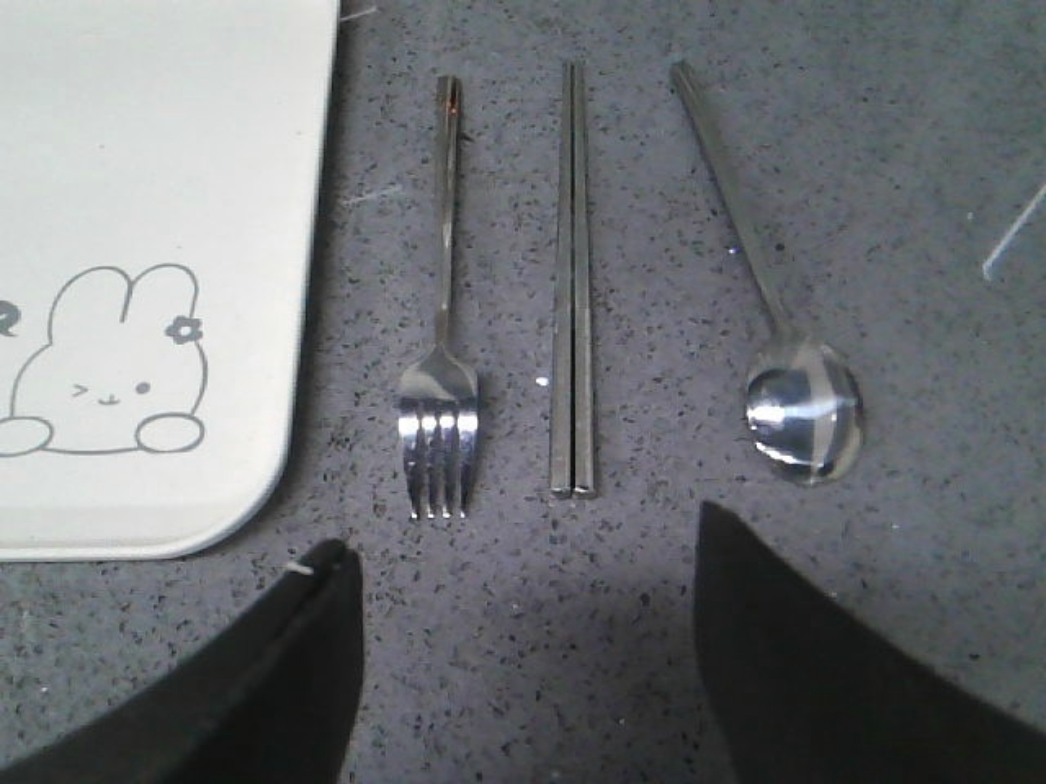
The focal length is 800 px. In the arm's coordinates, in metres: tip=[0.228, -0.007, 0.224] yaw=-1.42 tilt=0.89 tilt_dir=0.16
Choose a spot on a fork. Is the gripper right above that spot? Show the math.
Fork: pixel (437, 384)
Spot straight below the gripper: (546, 710)
Gap right in the image ≈ -0.031 m
Gap up in the image ≈ 0.095 m
Image right, in the arm's axes = (cos(yaw), sin(yaw)) = (cos(-1.42), sin(-1.42)) = (0.150, -0.989)
Image up, in the arm's axes = (-sin(yaw), cos(yaw)) = (0.989, 0.150)
Move = gap right × image right + gap up × image up = -0.031 × (0.150, -0.989) + 0.095 × (0.989, 0.150) = (0.089, 0.045) m
New position = tip + move = (0.228, -0.007) + (0.089, 0.045) = (0.317, 0.038) m
Distance to move = √(0.089² + 0.045²) = 0.100 m
Lined up (within 0.02 m)? 0.100 ≥ 0.02, so no
